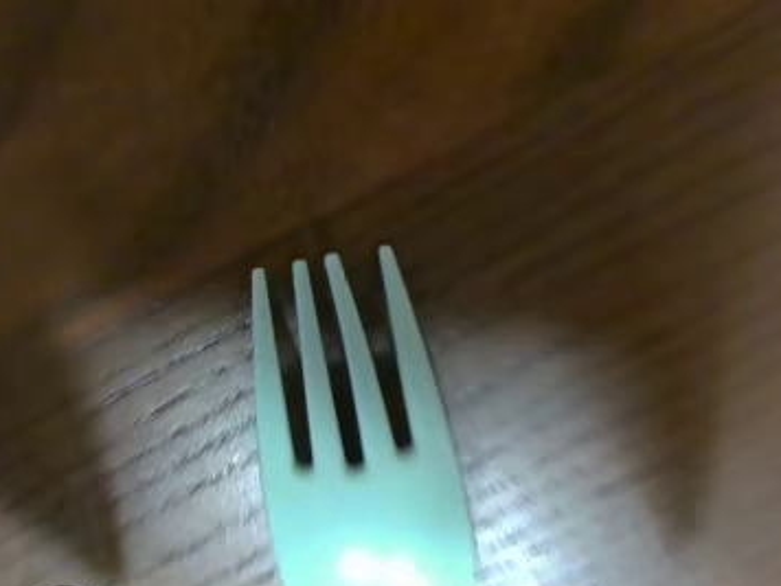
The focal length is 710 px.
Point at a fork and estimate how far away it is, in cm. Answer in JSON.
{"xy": [367, 519], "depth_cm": 8.7}
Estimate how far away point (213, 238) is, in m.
0.084
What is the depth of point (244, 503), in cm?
10.0
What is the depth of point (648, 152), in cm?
8.2
